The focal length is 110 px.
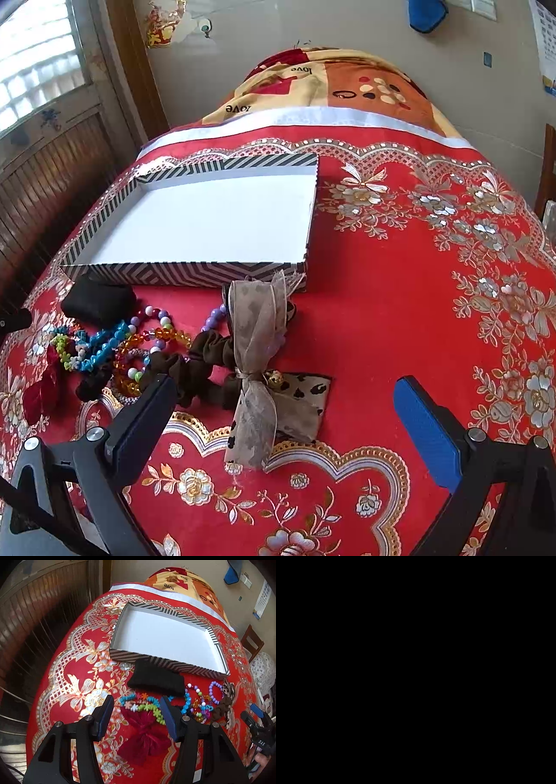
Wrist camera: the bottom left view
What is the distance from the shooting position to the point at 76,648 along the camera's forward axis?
22.5cm

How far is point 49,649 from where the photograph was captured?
11.82 inches

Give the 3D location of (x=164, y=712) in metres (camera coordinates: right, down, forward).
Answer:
(0.028, 0.040, 0.100)

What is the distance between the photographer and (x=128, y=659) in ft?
0.70

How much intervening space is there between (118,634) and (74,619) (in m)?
0.35

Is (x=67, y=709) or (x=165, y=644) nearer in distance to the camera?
(x=67, y=709)

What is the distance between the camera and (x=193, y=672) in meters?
0.23

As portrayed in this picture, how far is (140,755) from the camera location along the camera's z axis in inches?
4.95

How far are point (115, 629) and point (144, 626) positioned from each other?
10.2 centimetres

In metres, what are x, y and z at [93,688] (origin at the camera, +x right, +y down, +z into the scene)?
(-0.081, 0.030, 0.188)

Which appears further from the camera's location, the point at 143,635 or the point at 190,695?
the point at 143,635

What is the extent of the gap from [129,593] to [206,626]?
328mm

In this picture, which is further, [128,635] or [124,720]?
[128,635]

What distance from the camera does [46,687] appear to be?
168 millimetres

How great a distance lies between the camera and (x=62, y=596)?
259mm

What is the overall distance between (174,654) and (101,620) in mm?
232

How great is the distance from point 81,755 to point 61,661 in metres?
0.23

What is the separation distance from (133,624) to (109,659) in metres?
0.14

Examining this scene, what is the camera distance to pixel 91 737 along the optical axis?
61mm

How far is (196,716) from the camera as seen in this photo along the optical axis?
17.5cm

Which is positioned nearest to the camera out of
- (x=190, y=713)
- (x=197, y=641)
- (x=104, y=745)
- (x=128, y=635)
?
(x=104, y=745)

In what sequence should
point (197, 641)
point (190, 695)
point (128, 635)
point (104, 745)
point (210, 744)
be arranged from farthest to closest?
point (197, 641)
point (128, 635)
point (190, 695)
point (104, 745)
point (210, 744)

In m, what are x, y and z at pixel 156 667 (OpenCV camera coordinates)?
(0.037, -0.009, 0.191)
